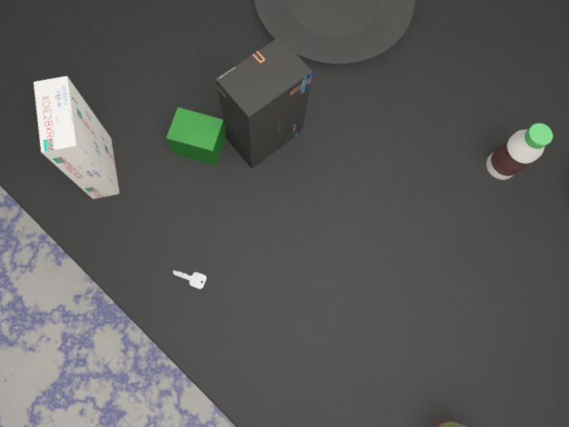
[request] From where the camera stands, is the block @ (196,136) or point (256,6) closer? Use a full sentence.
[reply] Between the block @ (196,136) and point (256,6), the one closer to the camera is the block @ (196,136).
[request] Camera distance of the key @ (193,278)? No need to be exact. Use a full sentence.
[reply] The key @ (193,278) appears at a camera distance of 661 mm.
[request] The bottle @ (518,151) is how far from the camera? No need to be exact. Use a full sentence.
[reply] Relative to the camera, the bottle @ (518,151) sits at a depth of 649 mm.
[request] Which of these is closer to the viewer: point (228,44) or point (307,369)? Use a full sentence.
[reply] Between point (307,369) and point (228,44), the nearer to the camera turns out to be point (307,369).
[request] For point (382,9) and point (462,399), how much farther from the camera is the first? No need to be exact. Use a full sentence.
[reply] Along the optical axis, point (382,9) is offset behind point (462,399) by 152 mm.
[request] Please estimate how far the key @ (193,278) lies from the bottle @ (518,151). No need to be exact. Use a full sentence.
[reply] The actual distance between the key @ (193,278) and the bottle @ (518,151) is close to 465 mm.
